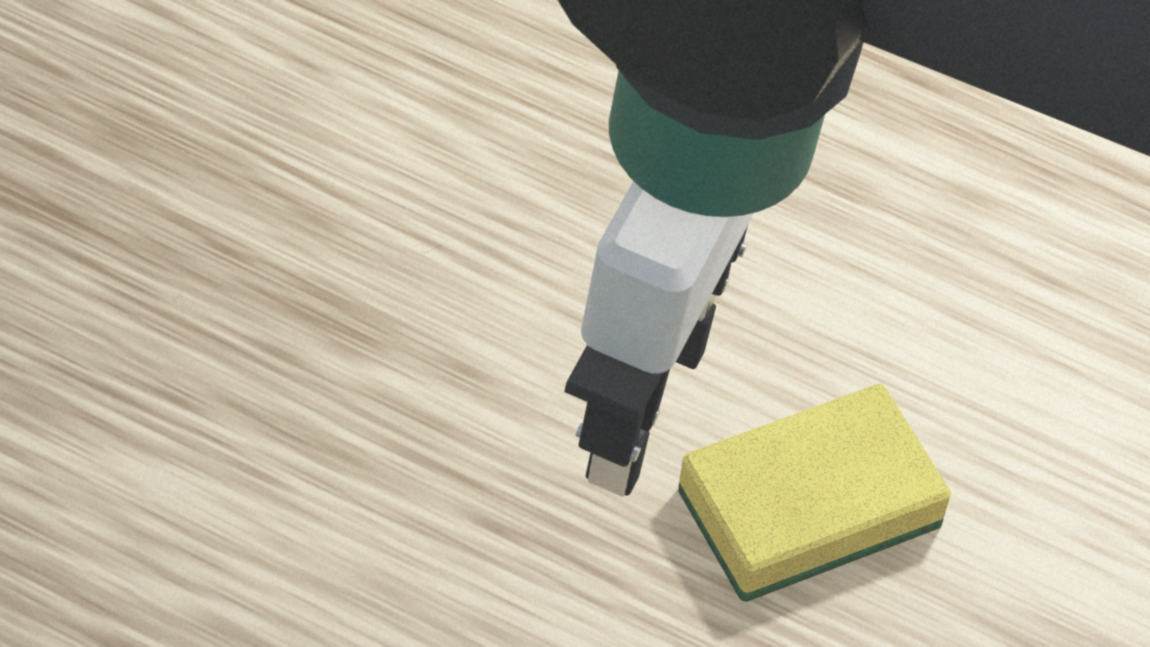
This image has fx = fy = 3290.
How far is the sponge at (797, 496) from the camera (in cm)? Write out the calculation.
Actual size ≈ 9.5 cm
Edge pixels: (702, 533), (923, 448)
Size in pixels = √((923 − 702)² + (533 − 448)²) = 237 px
Depth = focal length × actual size / size in pixels = 3290 × 9.5 / 237 = 131.9 cm
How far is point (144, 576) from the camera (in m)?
1.282
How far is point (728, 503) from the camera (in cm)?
128.7
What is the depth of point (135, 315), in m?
1.355
